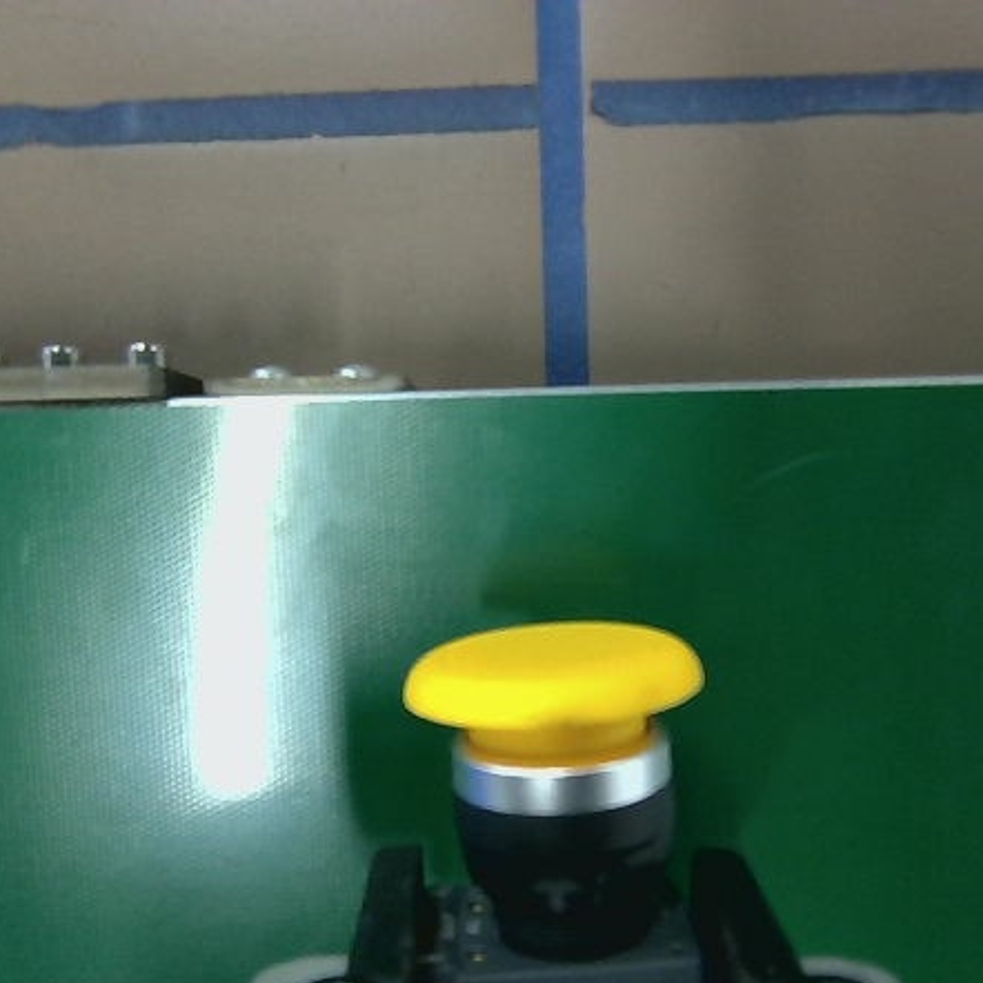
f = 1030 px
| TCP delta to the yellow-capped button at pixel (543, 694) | 0.5 centimeters to the left / 3.8 centimeters up / 1.6 centimeters back. |
